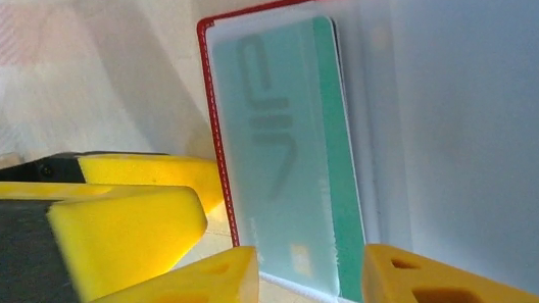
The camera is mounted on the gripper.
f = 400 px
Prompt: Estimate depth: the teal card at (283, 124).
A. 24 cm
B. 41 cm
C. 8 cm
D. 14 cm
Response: D

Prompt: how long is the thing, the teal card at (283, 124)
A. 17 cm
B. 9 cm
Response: B

